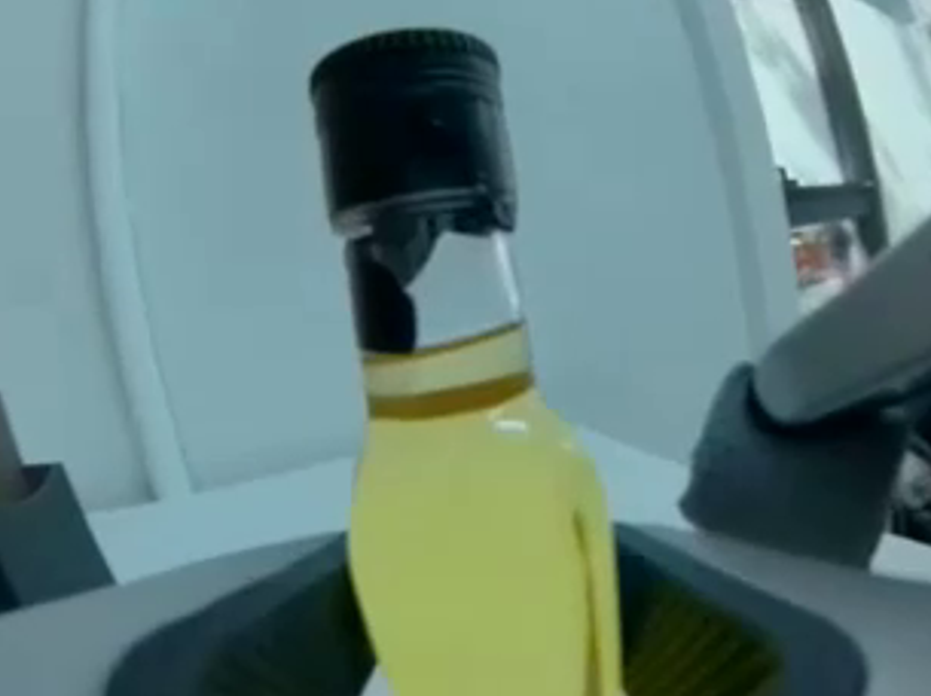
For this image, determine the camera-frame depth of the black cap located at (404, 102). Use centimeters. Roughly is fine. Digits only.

7

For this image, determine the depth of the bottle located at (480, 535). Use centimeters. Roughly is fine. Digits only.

7

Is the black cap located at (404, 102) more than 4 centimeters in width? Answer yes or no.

no

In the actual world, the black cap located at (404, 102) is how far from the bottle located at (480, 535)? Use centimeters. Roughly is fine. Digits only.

7

